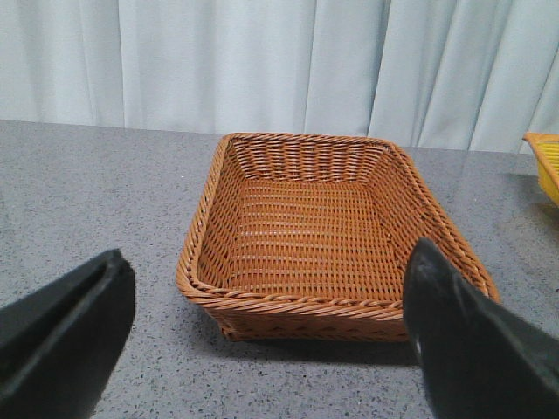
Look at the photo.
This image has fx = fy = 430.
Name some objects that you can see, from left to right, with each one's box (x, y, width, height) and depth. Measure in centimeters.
- white curtain: [0, 0, 559, 152]; 73.1 cm
- brown wicker basket: [176, 134, 322, 207]; 47.4 cm

